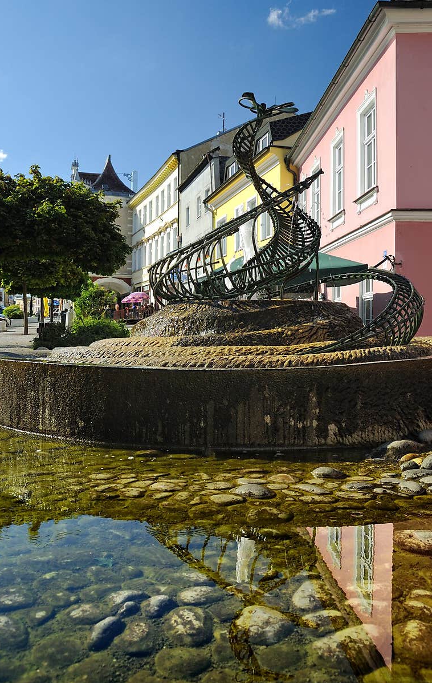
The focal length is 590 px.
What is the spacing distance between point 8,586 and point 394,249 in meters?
10.1

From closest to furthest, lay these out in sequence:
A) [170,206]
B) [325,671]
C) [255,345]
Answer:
[325,671], [255,345], [170,206]

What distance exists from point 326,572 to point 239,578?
36 cm

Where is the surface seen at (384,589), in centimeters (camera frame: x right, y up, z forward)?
(63, -92, 218)

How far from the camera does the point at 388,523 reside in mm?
2939

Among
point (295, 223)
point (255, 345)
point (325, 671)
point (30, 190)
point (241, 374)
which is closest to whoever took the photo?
point (325, 671)

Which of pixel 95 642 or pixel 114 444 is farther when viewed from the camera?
pixel 114 444

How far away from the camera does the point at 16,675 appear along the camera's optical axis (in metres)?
1.68

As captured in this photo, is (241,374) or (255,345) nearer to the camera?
(241,374)

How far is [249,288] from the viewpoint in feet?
22.7

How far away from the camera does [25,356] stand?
867 centimetres

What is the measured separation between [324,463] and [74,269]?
16806mm

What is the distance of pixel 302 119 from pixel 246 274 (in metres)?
14.6

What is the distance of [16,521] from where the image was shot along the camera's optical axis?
10.0ft

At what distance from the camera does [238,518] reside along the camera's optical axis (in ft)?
9.96

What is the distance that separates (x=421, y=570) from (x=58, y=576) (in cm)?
146

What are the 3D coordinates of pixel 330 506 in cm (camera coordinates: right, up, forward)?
(63, -91, 323)

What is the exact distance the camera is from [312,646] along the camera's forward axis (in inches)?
69.9

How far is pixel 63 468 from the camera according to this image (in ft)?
14.0

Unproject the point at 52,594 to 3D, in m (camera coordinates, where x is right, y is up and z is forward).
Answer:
(-0.62, -0.95, 2.19)

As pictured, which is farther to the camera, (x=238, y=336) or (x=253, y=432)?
(x=238, y=336)

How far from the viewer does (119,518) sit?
3118 millimetres

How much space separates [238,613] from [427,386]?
3.42m
